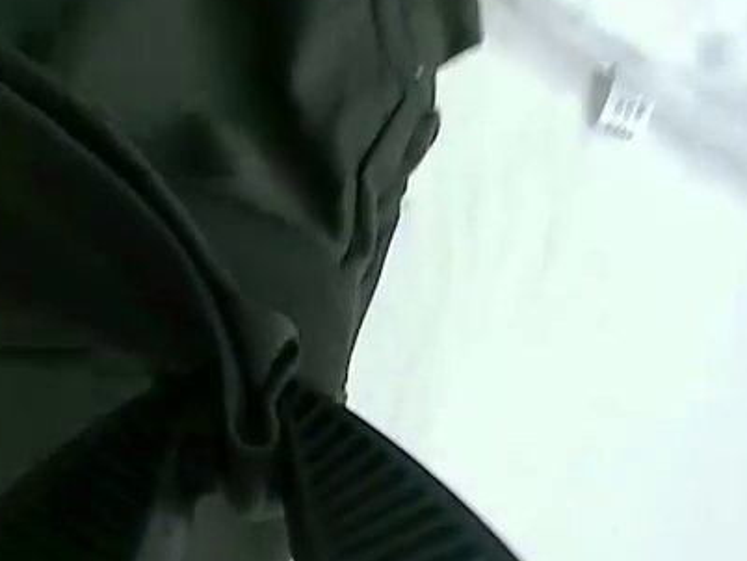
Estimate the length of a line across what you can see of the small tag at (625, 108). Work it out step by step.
Physical span: about 1.4 cm
Opposite edges: (618, 138), (631, 89)
Span in pixels = sqrt((631 - 618)^2 + (138 - 89)^2) = 51 px
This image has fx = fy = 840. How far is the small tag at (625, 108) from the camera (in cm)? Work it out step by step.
Distance = focal length * physical span / span in pixels = 840 * 1.4 / 51 = 23.1 cm
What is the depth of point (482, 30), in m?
0.21
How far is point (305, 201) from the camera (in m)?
0.20
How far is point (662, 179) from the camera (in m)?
0.24
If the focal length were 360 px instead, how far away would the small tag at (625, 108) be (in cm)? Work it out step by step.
Distance = focal length * physical span / span in pixels = 360 * 1.4 / 51 = 9.9 cm
